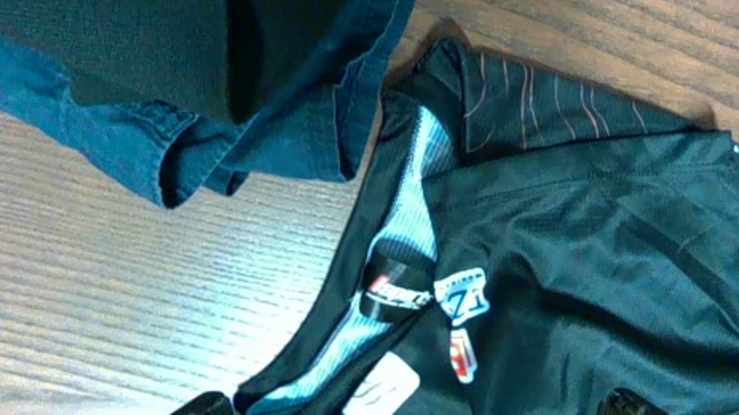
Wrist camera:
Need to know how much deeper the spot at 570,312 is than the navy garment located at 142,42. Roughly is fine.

0.11 metres

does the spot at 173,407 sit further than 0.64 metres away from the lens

no

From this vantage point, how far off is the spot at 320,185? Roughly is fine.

0.25 metres

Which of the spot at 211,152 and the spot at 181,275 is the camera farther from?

the spot at 181,275

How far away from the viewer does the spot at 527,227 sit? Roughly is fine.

0.25 metres

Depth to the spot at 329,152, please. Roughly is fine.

0.20 metres

